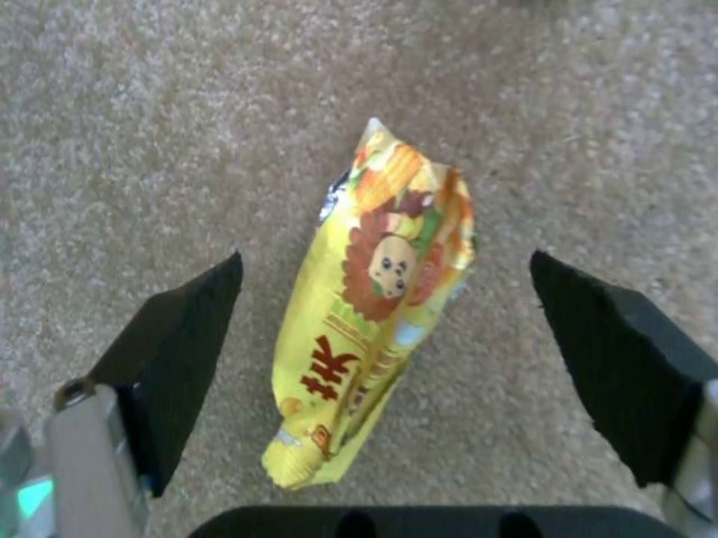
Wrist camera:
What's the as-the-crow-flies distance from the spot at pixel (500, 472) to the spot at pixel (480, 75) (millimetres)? 133 millimetres
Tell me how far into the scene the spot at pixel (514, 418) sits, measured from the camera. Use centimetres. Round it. 16 centimetres
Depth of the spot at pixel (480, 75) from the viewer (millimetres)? 165 millimetres
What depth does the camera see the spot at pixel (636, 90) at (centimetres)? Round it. 15 centimetres
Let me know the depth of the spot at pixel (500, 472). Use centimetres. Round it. 16 centimetres
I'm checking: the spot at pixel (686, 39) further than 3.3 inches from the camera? yes
